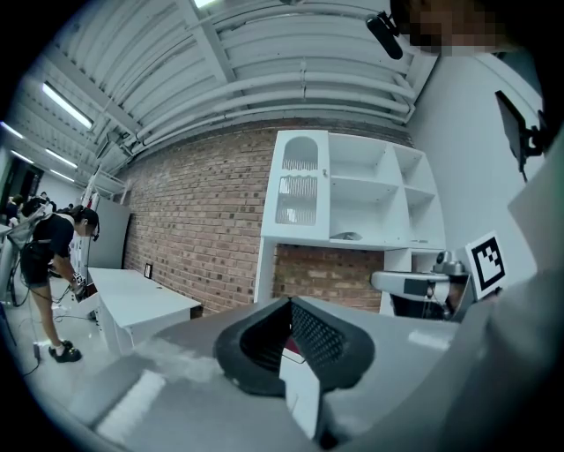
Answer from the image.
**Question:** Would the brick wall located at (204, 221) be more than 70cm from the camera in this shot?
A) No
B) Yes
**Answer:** B)

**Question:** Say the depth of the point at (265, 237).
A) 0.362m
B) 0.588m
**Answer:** B)

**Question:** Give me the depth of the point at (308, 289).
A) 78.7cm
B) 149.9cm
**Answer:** A)

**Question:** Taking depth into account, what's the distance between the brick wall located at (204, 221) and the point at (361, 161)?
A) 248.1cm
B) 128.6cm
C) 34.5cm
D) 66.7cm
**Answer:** B)

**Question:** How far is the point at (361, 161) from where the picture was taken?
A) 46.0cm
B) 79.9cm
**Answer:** B)

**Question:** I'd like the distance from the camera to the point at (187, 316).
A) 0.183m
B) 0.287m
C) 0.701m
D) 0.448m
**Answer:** C)

